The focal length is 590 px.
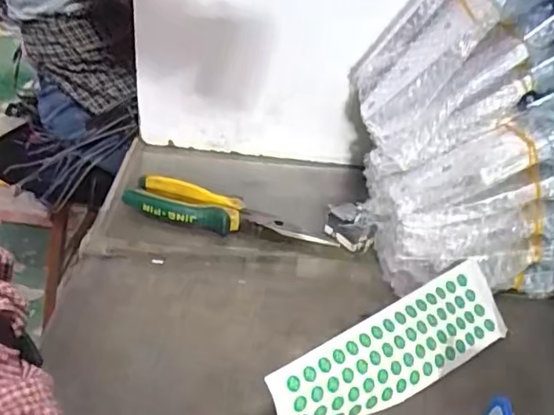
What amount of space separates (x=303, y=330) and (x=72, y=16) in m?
0.831

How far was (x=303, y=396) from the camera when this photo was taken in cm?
33.7

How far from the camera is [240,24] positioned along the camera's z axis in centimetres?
57.9

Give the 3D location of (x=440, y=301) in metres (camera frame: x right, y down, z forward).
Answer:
(0.120, 0.069, 0.428)

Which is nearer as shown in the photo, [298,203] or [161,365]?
[161,365]

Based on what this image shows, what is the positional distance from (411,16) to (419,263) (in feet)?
0.692

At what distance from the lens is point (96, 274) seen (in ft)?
1.519

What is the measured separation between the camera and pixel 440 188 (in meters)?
0.448

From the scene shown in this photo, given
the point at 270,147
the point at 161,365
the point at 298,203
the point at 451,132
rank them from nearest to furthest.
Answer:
1. the point at 161,365
2. the point at 451,132
3. the point at 298,203
4. the point at 270,147

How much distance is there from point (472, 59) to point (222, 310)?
0.276 m

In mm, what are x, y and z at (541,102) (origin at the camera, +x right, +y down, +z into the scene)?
(207, -82, 477)

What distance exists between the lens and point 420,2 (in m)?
0.517

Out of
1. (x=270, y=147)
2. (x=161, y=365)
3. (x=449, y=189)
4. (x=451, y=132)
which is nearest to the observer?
(x=161, y=365)

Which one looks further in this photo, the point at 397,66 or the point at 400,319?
the point at 397,66

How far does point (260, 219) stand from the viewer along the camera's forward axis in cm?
53.0

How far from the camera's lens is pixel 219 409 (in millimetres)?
363

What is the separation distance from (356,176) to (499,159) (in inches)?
8.04

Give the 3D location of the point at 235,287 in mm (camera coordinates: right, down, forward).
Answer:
(-34, 65, 468)

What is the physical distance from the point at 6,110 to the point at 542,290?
2.352 meters

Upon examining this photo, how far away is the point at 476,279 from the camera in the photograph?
0.454m

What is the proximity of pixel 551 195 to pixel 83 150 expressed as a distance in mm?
497

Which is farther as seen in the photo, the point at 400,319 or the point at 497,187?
the point at 497,187

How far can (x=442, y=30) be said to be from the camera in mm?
497
